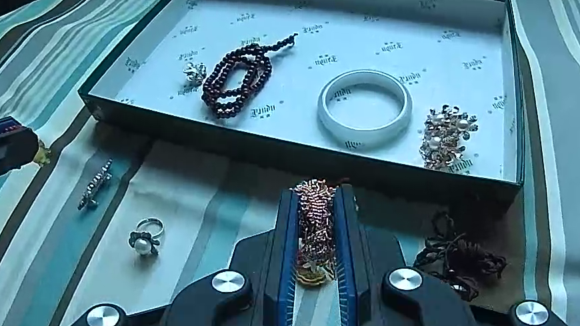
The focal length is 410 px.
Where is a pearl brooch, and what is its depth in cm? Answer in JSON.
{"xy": [447, 137], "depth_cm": 26.4}
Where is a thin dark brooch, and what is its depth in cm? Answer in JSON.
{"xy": [94, 183], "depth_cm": 25.7}
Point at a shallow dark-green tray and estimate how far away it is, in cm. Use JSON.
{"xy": [305, 151], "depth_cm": 24.2}
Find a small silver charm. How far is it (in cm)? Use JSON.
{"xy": [194, 72], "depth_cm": 33.5}
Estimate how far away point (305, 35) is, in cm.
37.4
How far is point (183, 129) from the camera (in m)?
0.27
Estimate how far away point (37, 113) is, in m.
0.33
